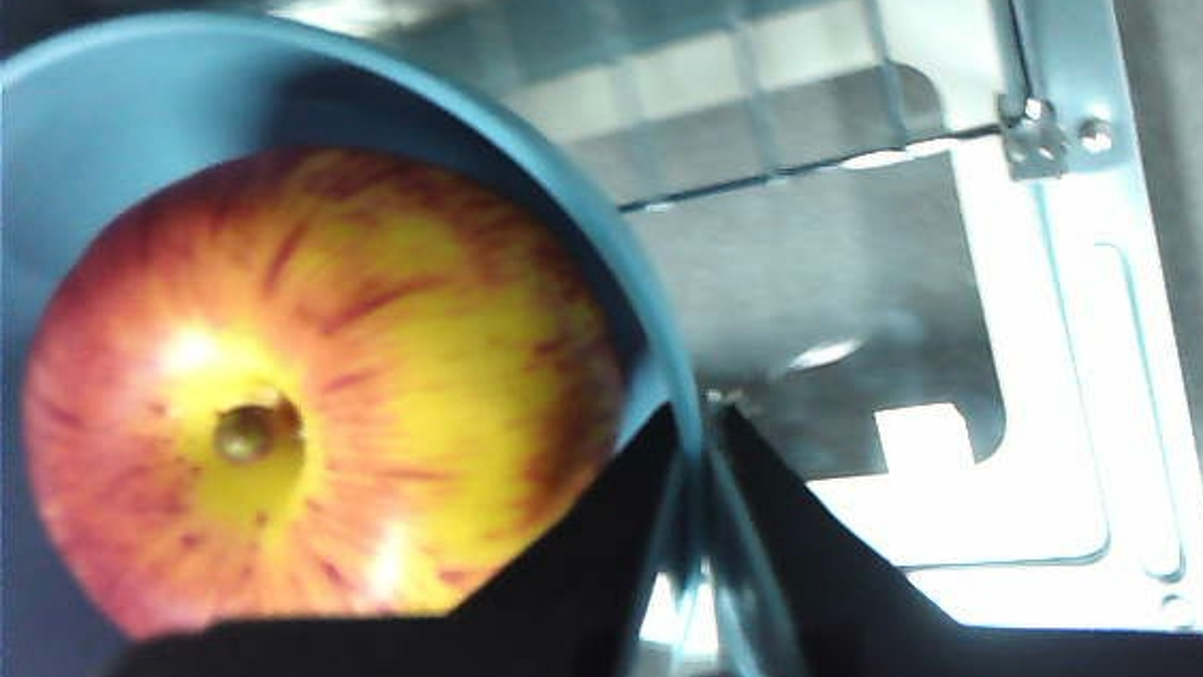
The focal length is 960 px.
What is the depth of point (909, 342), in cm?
24.9
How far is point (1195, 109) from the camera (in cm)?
21.5
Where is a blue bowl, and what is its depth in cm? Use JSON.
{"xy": [120, 107], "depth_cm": 13.8}
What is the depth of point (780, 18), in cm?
20.5
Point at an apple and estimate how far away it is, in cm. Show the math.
Location: (325, 376)
Edges: (24, 407), (614, 360)
Span in the image = √((614 − 24)² + (407 − 360)²) = 592 px
Real span ≈ 8.0 cm
Depth = focal length × real span ÷ span in the image = 960 × 8.0 ÷ 592 = 13.0 cm
